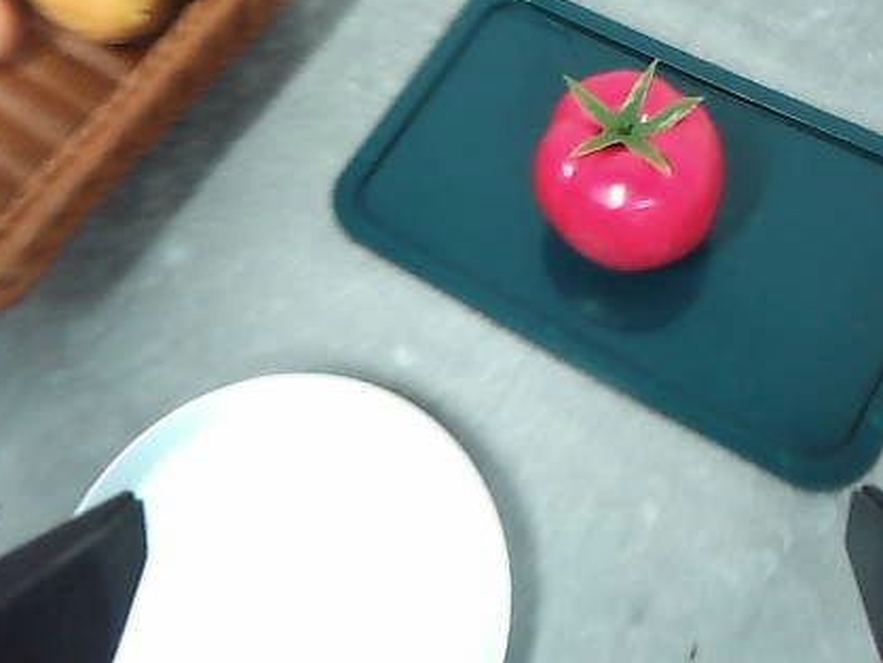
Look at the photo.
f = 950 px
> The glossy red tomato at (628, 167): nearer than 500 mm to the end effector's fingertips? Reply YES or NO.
YES
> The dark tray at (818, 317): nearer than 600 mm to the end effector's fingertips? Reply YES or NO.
YES
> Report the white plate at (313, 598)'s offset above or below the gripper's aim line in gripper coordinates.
181 mm down
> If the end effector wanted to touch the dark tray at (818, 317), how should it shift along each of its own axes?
137 mm right, 86 mm down and 270 mm forward
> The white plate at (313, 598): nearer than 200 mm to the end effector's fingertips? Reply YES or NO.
NO
